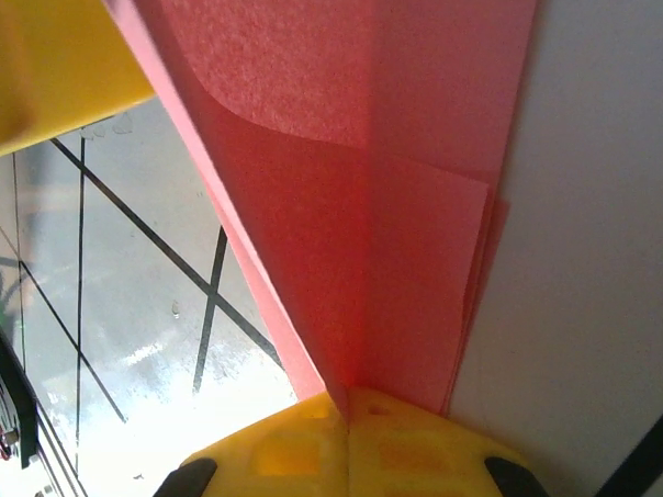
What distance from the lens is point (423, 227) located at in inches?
2.95

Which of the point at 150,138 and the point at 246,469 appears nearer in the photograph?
the point at 246,469

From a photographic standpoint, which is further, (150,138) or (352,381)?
(150,138)

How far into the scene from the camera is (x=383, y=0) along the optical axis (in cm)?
6.9

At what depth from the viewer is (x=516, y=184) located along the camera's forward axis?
65 mm

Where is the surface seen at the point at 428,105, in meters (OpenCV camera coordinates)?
(0.016, -0.023, 0.069)

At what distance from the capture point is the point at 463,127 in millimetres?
67

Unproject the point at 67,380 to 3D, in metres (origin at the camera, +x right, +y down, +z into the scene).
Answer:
(-0.152, 0.076, 0.249)

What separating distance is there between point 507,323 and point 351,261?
0.102 feet

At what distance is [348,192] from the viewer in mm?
83

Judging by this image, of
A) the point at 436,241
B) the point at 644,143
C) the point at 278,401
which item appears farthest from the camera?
the point at 278,401

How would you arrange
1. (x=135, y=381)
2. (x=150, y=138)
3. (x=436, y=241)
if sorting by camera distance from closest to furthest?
(x=436, y=241) → (x=150, y=138) → (x=135, y=381)

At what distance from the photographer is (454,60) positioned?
65 millimetres

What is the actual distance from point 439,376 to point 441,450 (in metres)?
0.015

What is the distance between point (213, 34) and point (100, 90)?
24 mm

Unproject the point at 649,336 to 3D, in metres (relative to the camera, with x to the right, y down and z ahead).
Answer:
(0.043, 0.012, 0.057)

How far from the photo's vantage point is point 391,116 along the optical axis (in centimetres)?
7.4

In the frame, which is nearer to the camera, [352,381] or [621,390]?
[621,390]

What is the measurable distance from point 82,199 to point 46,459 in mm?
245

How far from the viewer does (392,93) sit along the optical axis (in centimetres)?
7.2

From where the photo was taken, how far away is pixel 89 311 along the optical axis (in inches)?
8.06

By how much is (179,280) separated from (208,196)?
34mm
